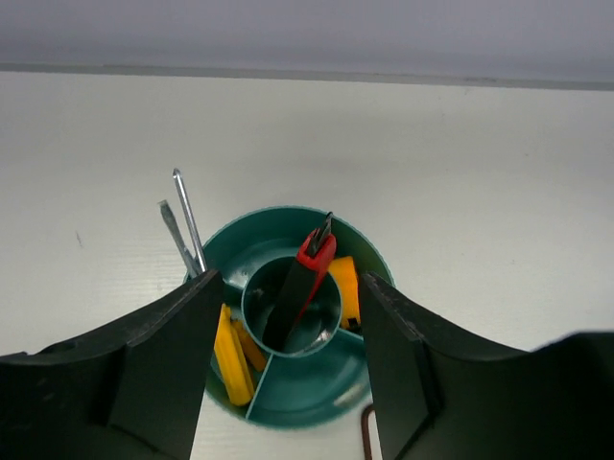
Based on the photo, which is farther from the gripper's fingertips: the hex key or the organiser at (309, 382)? Answer in JSON. -> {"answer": "hex key"}
quick check: gripper to the left of the yellow tape measure? Answer in JSON. -> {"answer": true}
Going by the picture alone, is the hex key up or down from the yellow tape measure? One word. Answer in JSON. -> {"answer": "down"}
